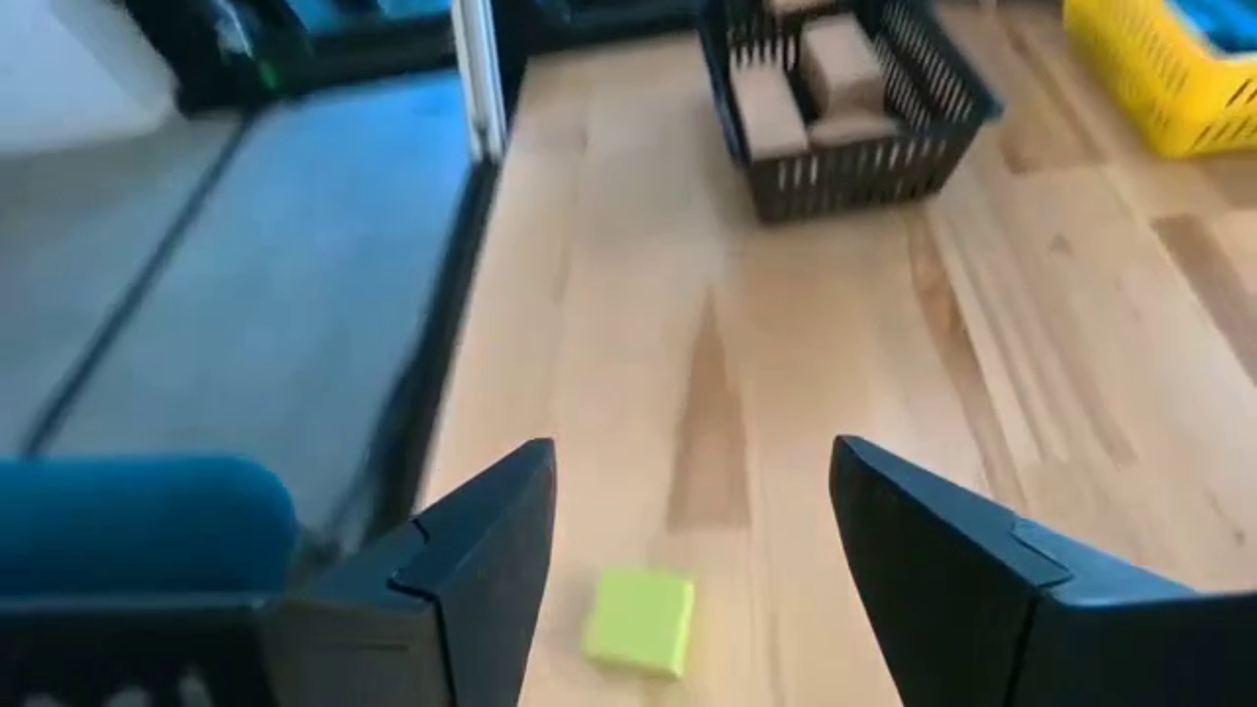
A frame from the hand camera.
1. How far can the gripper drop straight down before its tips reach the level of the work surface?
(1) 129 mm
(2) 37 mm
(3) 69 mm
1
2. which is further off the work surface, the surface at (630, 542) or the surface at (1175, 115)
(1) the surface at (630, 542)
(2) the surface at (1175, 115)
2
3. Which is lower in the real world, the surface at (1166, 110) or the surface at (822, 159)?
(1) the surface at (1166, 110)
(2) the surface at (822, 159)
1
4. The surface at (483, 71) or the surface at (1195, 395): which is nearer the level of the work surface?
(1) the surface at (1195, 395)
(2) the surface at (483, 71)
1
